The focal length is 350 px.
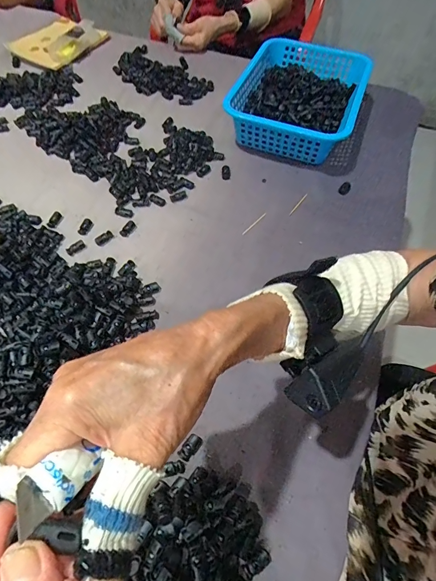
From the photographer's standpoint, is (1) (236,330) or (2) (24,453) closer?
(2) (24,453)

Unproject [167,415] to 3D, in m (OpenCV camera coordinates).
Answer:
(-0.023, 0.057, 0.157)

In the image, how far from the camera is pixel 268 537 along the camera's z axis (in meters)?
0.335

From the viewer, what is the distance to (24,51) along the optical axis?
2.565ft

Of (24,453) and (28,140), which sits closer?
(24,453)

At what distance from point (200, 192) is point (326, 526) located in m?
0.481

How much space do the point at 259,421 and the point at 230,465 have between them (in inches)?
2.20

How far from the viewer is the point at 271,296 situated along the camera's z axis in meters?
0.227

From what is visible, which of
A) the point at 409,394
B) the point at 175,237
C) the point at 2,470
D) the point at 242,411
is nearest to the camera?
the point at 2,470

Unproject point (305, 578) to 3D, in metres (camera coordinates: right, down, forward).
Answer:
(0.080, 0.264, 0.317)

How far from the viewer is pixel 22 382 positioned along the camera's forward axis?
0.370m

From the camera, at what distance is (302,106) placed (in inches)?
24.66

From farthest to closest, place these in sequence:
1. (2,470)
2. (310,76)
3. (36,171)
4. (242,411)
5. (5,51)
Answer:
(5,51) > (310,76) > (36,171) > (242,411) > (2,470)

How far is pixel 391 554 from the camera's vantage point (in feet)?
0.961

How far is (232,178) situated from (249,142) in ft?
0.284

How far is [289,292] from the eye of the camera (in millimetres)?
231

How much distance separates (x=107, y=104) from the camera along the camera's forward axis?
2.282 ft

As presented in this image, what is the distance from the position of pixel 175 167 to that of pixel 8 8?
0.746 meters

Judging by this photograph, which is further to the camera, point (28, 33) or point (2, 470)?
point (28, 33)

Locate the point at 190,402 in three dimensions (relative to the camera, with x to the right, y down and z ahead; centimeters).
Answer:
(-1.3, 5.3, 16.4)

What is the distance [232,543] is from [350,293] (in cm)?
25.7

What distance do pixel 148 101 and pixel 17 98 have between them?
269 millimetres

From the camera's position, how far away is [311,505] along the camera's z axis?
34.9 cm
